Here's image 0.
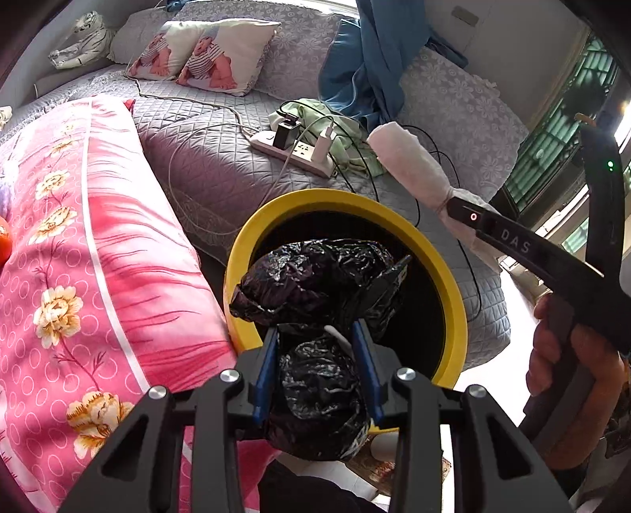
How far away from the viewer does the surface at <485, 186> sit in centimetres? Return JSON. {"estimate_cm": 73.9}
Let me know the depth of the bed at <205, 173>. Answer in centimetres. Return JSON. {"estimate_cm": 46.1}
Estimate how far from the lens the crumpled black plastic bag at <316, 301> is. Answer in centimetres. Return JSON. {"estimate_cm": 13.6}
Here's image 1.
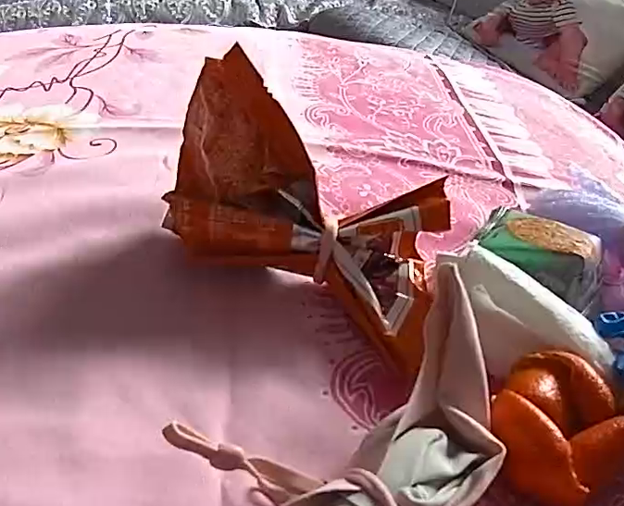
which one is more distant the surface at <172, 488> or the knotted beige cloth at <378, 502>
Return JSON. {"estimate": "surface at <172, 488>"}
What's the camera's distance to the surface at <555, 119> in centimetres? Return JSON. {"estimate_cm": 47.8}
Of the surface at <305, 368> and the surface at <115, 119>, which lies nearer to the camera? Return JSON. {"estimate": "surface at <305, 368>"}
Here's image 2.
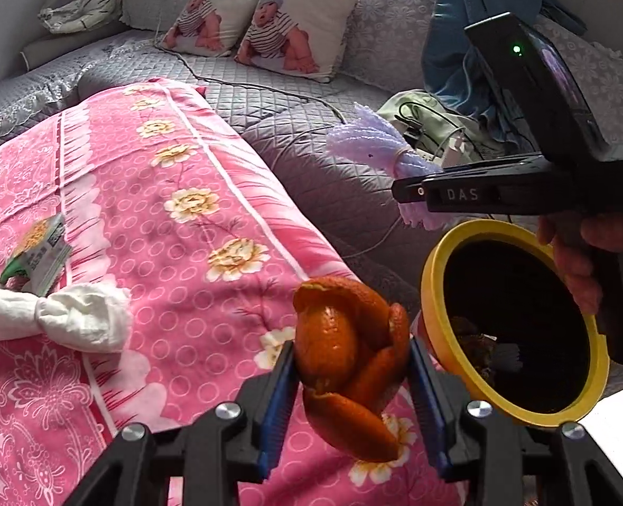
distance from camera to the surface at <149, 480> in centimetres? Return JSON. {"estimate_cm": 5.7}
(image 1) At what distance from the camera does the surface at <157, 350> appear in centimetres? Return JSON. {"estimate_cm": 20.1}
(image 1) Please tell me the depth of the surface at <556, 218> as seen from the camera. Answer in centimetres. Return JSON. {"estimate_cm": 30.2}
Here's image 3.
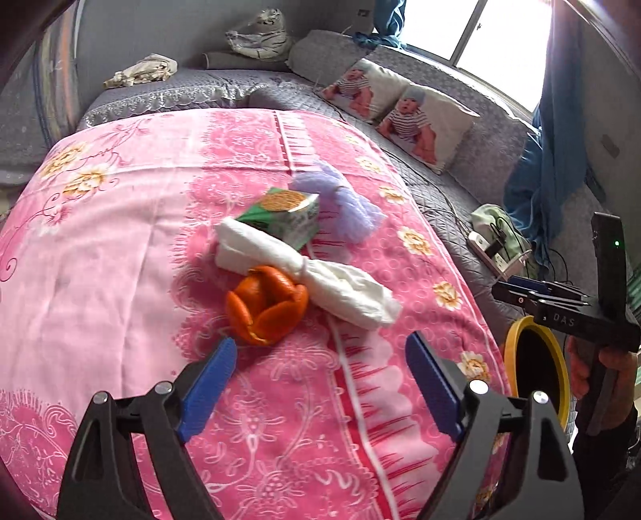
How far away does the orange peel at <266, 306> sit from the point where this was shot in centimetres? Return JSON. {"estimate_cm": 17.2}
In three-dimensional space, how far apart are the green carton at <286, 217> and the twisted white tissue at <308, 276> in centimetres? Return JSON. {"estimate_cm": 5.9}
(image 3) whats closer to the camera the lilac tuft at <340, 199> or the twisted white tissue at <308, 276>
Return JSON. {"estimate": "twisted white tissue"}
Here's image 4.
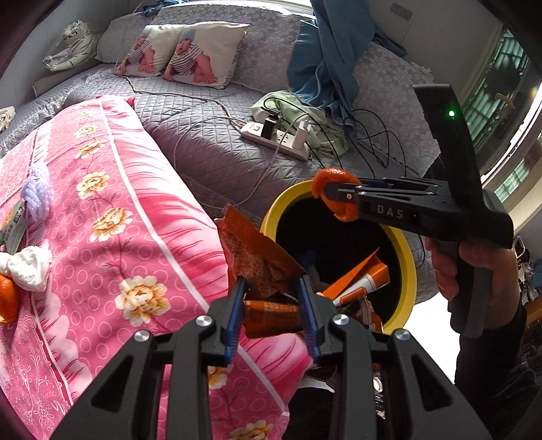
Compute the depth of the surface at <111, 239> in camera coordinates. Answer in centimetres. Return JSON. {"estimate_cm": 15.9}
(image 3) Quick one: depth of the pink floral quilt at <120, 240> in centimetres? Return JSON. {"estimate_cm": 18.7}
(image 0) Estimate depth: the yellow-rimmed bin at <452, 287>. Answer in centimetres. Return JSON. {"estimate_cm": 27.7}
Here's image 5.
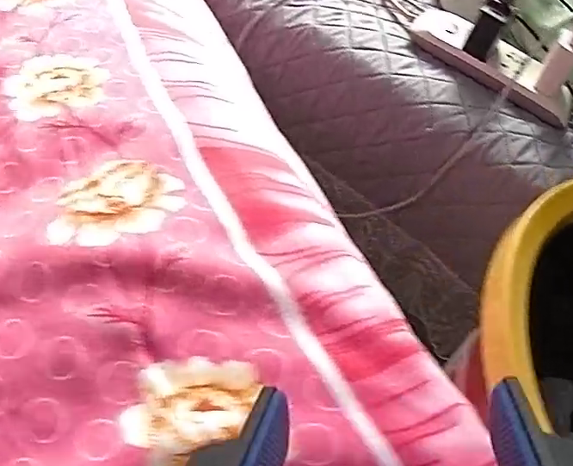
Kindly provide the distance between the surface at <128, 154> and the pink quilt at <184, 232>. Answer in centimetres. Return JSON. {"estimate_cm": 4.6}
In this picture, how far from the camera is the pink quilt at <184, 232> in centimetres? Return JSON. {"estimate_cm": 19.2}
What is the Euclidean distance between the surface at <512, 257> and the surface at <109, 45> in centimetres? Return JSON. {"estimate_cm": 23.4}
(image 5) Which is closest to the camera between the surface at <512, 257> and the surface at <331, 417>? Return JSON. {"estimate": "surface at <331, 417>"}
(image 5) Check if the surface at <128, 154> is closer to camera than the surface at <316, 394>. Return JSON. {"estimate": false}
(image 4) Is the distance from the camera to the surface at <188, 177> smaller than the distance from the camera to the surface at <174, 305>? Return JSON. {"estimate": false}
